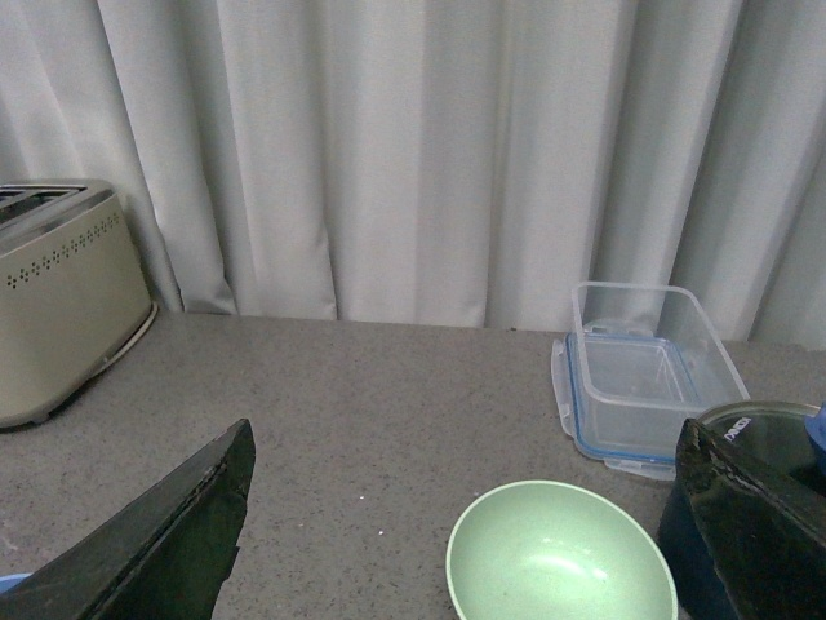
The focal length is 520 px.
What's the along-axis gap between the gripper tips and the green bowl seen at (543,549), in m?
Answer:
0.15 metres.
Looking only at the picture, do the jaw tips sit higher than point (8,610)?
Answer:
Yes.
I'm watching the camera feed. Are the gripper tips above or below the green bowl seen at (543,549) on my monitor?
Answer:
Above.
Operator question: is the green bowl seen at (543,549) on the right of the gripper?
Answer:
Yes.
